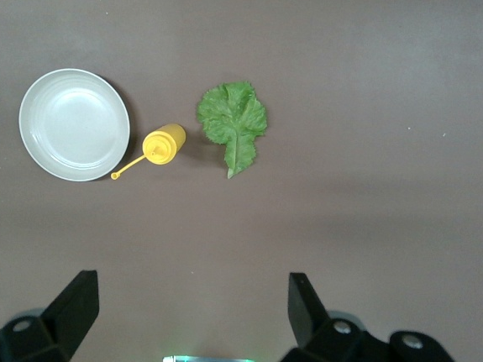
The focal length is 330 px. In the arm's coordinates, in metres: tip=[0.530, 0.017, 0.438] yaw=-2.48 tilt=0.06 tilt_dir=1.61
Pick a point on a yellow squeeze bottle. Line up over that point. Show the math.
Yellow squeeze bottle: pixel (162, 144)
Where the gripper would land: (218, 155)
Error right in the image ≈ -0.071 m
Error up in the image ≈ 0.039 m
Image right, in the arm's axes = (cos(yaw), sin(yaw)) = (cos(-2.48), sin(-2.48)) = (-0.789, -0.614)
Image up, in the arm's axes = (-sin(yaw), cos(yaw)) = (0.614, -0.789)
Move = error right · image right + error up · image up = -0.071 · (-0.789, -0.614) + 0.039 · (0.614, -0.789) = (0.080, 0.013) m
Goal = tip + move = (0.530, 0.017) + (0.080, 0.013) = (0.610, 0.030) m
Length of the move = √(0.080² + 0.013²) = 0.081 m
Lined up to begin with (within 0.02 m)? 0.081 ≥ 0.02, so no
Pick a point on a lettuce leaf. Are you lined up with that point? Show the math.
Lettuce leaf: pixel (231, 114)
Where the gripper would land: (218, 155)
Error right in the image ≈ 0.024 m
Error up in the image ≈ 0.074 m
Image right, in the arm's axes = (cos(yaw), sin(yaw)) = (cos(-2.48), sin(-2.48)) = (-0.789, -0.614)
Image up, in the arm's axes = (-sin(yaw), cos(yaw)) = (0.614, -0.789)
Move = error right · image right + error up · image up = 0.024 · (-0.789, -0.614) + 0.074 · (0.614, -0.789) = (0.026, -0.073) m
Goal = tip + move = (0.530, 0.017) + (0.026, -0.073) = (0.556, -0.056) m
Length of the move = √(0.026² + (-0.073)²) = 0.077 m
Lined up (within 0.02 m)? 0.077 ≥ 0.02, so no
